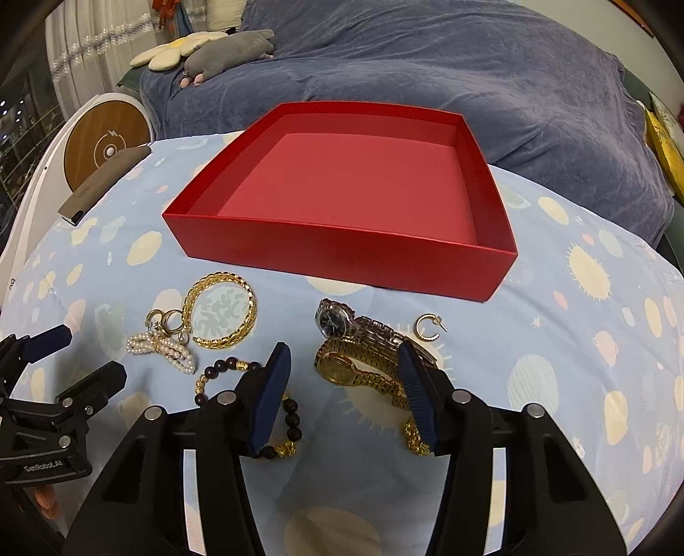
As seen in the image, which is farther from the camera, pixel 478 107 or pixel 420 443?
pixel 478 107

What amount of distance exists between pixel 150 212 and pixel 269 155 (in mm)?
162

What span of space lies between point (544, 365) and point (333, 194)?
0.23 metres

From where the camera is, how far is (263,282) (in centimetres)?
18.1

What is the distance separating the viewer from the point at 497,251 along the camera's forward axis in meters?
0.12

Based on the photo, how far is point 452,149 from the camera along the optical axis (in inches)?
11.36

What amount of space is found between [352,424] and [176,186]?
1.068ft

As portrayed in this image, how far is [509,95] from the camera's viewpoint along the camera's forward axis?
527mm

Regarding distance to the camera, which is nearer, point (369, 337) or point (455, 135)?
point (369, 337)

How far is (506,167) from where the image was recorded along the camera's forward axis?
572 mm

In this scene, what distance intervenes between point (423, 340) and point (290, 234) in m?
0.10

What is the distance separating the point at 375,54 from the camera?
73.2 cm

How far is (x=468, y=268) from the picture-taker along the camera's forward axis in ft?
0.46

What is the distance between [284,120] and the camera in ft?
1.02

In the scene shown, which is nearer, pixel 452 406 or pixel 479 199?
pixel 452 406

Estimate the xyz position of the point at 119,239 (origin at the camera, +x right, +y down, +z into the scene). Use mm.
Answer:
(-259, -45, 222)

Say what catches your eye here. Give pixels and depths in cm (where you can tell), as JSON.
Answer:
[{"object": "gold watch", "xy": [342, 369], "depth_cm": 13.6}, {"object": "dark bead bracelet", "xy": [231, 363]}, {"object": "silver watch", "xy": [342, 323], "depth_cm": 14.8}, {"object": "red box", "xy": [342, 261], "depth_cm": 16.0}, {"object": "gold hoop earring", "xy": [430, 327]}]

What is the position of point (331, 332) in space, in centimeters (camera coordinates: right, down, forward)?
(-0.6, 3.3, 15.3)
